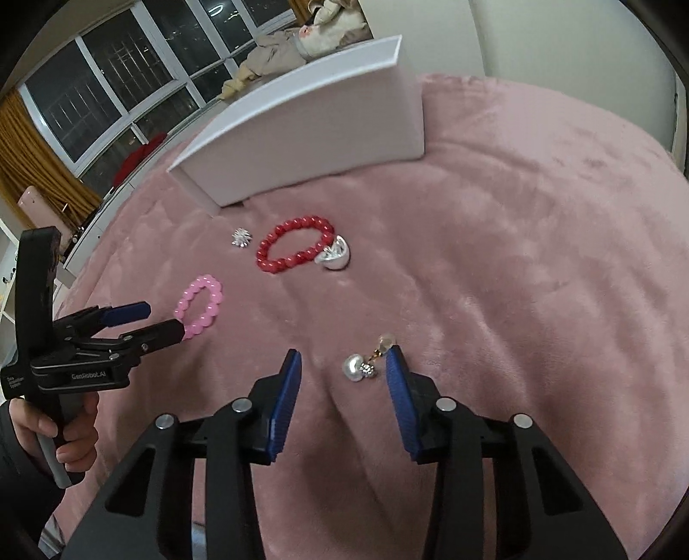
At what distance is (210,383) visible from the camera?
173 mm

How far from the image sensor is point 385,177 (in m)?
0.213

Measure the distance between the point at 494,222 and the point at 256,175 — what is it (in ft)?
0.802

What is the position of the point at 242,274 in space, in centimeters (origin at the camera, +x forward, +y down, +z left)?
(22.7, -1.1, 9.3)

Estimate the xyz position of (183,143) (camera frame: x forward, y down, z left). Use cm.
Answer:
(56.3, -40.2, 45.4)

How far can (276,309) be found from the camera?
18.8 cm

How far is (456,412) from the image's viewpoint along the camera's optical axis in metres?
0.071

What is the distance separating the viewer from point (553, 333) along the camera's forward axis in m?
0.101

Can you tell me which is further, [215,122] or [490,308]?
[215,122]

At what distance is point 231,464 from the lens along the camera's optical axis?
52 mm

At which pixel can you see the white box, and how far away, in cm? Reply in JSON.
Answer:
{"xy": [302, 129], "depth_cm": 20.4}

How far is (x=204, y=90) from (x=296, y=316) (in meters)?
2.882

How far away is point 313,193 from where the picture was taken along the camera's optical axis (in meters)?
0.243

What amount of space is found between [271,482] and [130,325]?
282 millimetres

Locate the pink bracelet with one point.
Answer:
(200, 306)

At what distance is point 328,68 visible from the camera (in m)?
0.263

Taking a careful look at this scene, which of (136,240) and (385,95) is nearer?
(385,95)

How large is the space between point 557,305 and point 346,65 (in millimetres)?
349

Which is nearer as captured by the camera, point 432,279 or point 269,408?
point 269,408

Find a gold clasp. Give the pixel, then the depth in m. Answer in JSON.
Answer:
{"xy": [366, 364], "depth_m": 0.135}
